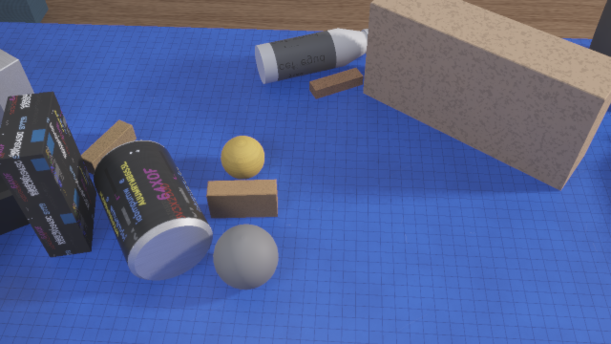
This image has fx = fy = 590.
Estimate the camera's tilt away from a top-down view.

42 deg

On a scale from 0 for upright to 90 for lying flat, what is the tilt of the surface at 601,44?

2 deg

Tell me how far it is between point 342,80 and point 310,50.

2.0 in

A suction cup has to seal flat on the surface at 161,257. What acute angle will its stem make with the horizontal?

0 deg

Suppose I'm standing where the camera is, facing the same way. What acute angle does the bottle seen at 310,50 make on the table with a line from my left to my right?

19 deg

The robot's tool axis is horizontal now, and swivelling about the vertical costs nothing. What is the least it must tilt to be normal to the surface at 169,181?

55 deg

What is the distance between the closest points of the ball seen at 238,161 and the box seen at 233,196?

0.8 in

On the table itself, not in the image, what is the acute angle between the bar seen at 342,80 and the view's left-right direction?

24 deg

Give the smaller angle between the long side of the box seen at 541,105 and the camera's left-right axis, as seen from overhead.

39 deg

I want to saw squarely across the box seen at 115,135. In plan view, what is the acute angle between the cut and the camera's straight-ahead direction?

62 deg

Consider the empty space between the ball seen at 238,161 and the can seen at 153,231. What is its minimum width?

1.7 in

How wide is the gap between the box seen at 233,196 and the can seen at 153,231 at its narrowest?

0.4 in

